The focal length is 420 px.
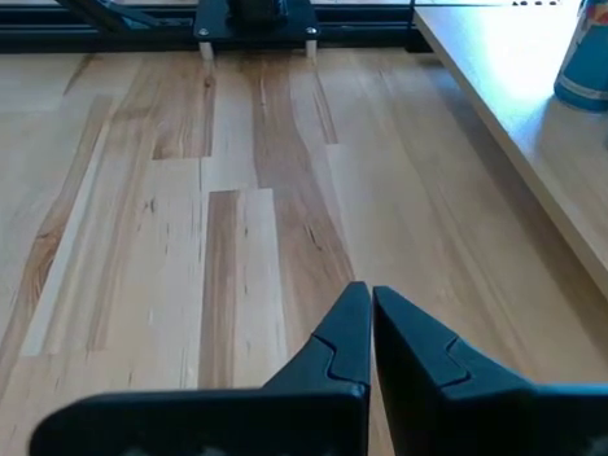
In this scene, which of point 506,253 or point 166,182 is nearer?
point 506,253

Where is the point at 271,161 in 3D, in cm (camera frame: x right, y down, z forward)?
(-2.4, -5.1, 32.4)

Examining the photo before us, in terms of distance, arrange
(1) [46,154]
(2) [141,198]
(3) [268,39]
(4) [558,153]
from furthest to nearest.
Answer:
(3) [268,39] > (1) [46,154] > (2) [141,198] > (4) [558,153]

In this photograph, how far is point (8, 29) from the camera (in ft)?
1.429

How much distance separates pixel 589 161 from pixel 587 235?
0.071 metres

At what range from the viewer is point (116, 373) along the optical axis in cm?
21.2

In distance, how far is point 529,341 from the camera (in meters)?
0.219

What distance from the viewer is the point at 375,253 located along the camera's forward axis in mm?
263

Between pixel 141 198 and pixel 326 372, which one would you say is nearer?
pixel 326 372

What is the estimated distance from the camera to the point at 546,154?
26.1 centimetres

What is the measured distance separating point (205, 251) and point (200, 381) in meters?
0.082

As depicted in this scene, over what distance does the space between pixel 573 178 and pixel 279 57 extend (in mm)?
311

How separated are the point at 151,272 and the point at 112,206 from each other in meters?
0.067

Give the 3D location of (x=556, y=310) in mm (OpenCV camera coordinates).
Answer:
(148, 48, 232)

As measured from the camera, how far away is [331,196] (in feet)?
0.979

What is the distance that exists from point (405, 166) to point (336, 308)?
0.255 m

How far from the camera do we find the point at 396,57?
44.7cm

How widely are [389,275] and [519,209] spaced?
0.117 m

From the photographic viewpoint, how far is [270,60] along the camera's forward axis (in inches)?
17.17

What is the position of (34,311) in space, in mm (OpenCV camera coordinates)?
(-144, 45, 236)

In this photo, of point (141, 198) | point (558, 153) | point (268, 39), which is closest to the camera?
point (558, 153)

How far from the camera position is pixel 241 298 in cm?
24.1

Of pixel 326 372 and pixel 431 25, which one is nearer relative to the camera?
pixel 326 372
